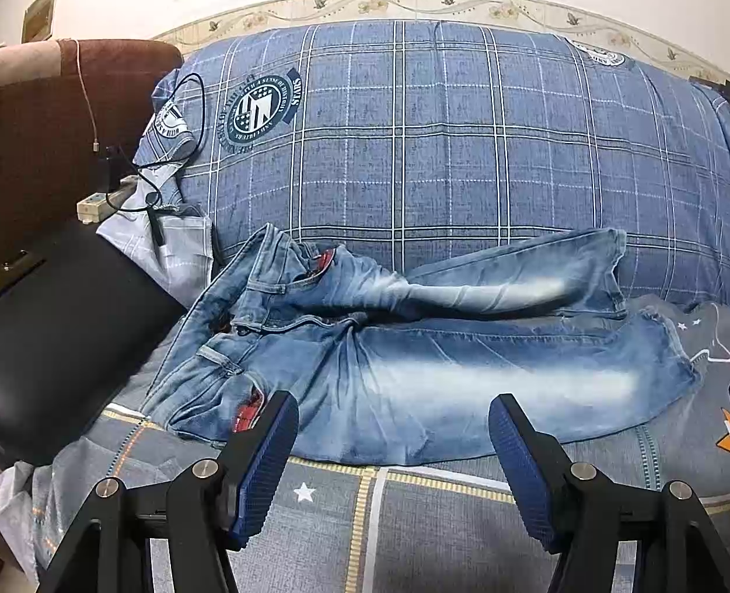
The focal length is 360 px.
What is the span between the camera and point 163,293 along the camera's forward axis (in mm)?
460

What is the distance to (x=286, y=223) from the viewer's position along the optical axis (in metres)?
0.546

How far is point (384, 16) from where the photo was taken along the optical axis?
643 mm

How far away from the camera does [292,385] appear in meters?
0.313

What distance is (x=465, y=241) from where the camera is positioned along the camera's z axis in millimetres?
510

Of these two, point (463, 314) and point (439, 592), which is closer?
point (439, 592)

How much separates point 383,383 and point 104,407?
31.9cm

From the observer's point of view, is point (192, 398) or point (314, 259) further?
point (314, 259)

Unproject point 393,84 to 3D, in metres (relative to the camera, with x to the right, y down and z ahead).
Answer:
(0.039, -0.331, 0.491)

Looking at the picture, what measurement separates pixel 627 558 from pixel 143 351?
0.543m

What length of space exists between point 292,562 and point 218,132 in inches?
24.23

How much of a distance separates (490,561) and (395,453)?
0.111m

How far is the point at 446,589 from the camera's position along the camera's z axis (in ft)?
0.553

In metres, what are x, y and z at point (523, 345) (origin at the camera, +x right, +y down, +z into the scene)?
(0.177, 0.054, 0.374)

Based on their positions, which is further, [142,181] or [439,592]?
[142,181]

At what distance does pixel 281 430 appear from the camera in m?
0.098

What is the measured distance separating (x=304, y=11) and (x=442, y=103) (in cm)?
51.1

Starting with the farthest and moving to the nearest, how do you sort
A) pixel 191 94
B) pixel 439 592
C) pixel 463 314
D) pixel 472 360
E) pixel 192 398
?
1. pixel 191 94
2. pixel 463 314
3. pixel 472 360
4. pixel 192 398
5. pixel 439 592

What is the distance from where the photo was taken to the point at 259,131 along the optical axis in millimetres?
532

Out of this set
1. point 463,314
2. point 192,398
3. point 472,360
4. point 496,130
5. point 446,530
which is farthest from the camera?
point 496,130

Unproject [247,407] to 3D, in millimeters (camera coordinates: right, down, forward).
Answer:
(-94, 86, 266)

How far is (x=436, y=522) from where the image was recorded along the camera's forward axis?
0.697ft

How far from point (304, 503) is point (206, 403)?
12.2cm
